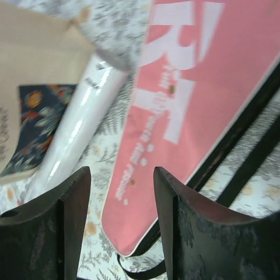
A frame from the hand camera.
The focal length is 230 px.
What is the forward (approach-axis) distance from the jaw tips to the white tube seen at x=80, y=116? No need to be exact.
20 centimeters
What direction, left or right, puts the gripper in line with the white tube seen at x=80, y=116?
left
